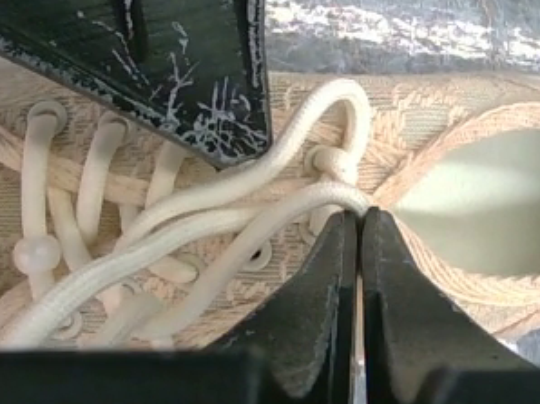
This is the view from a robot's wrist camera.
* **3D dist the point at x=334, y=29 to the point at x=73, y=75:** 123 millimetres
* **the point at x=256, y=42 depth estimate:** 132 millimetres
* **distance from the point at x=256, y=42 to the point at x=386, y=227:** 43 millimetres
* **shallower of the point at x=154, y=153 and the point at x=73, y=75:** The point at x=73, y=75
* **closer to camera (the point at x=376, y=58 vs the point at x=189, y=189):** The point at x=189, y=189
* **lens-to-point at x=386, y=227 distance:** 135 millimetres
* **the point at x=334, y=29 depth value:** 225 millimetres
